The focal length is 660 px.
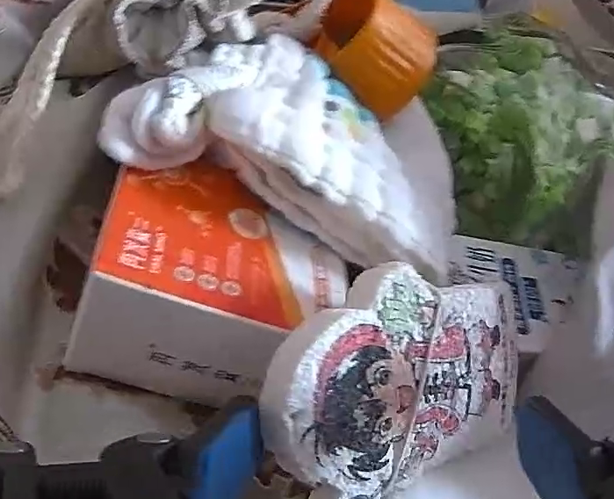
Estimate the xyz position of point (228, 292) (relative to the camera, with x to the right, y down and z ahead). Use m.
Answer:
(-0.021, 0.012, 0.178)

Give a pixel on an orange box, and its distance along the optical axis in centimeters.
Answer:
(184, 280), 17.3 centimeters

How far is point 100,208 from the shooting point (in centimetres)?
21.9

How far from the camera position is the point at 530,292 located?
0.24 metres

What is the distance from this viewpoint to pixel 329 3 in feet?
0.83

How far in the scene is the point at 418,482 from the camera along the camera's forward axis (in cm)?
18.0

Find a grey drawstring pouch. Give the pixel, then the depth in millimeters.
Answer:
[175,8], 196 millimeters

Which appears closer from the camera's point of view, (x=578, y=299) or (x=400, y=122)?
(x=578, y=299)

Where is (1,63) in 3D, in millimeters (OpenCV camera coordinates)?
(-139, -82, 264)

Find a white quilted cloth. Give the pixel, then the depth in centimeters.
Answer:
(315, 148), 19.8 centimeters

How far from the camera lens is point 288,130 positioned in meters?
0.20

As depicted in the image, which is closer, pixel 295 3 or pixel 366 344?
pixel 366 344

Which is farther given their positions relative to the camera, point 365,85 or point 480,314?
point 365,85

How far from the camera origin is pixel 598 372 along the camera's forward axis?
0.20m

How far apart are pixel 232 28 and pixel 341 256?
85 mm

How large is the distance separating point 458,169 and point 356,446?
0.14 meters

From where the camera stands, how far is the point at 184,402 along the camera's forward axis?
0.635ft

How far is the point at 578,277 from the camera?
251 millimetres

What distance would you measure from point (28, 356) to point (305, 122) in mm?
112

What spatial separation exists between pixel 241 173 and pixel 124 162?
0.119 feet
